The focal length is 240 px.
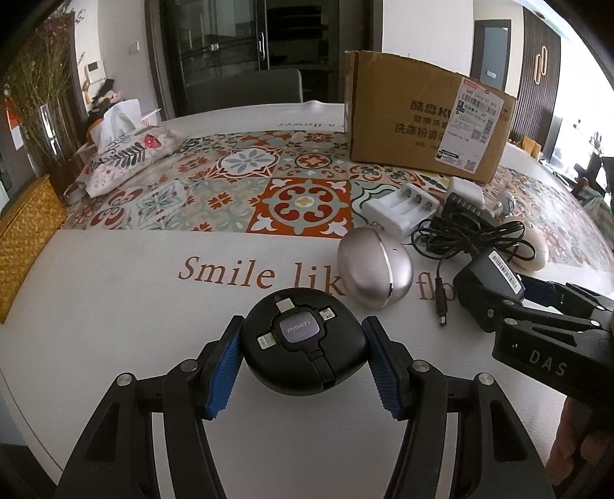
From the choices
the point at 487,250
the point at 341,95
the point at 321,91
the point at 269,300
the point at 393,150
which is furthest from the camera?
the point at 321,91

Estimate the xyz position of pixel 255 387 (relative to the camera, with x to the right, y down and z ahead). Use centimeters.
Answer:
(-2.8, 7.2, 12.0)

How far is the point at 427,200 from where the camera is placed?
0.698 ft

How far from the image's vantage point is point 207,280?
17.1cm

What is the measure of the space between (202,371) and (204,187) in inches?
9.80

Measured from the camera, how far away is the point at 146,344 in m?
0.13

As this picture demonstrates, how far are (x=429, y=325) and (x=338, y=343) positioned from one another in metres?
0.09

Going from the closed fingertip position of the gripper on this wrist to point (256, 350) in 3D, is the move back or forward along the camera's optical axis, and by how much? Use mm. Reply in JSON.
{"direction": "back", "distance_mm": 37}

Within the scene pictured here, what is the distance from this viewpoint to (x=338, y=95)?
1.39 m

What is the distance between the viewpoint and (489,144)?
21.5cm

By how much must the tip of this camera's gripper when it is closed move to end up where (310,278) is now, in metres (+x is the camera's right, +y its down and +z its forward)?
(0.004, -0.022, 0.040)

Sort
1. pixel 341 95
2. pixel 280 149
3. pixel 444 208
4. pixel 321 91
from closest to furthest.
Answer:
pixel 444 208 → pixel 280 149 → pixel 341 95 → pixel 321 91

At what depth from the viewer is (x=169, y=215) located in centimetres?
23.1

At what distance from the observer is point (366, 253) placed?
0.480ft

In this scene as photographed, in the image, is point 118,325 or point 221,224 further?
point 221,224

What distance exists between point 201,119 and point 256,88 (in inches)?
8.71

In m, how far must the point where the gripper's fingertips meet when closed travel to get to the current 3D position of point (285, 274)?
0.05

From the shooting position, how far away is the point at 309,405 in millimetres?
113

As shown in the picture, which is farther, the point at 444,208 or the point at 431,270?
the point at 444,208

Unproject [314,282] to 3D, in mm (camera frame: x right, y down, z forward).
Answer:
(7, 15, 168)

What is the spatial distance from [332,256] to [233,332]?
0.11m

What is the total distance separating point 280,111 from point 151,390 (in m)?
0.63

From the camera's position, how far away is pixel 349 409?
11.0cm

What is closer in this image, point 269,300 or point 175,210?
point 269,300

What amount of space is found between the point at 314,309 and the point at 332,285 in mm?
61

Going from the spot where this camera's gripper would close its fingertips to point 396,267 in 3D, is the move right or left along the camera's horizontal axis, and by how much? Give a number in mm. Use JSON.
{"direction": "right", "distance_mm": 58}

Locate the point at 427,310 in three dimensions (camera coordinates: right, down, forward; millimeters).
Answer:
(87, 35, 148)
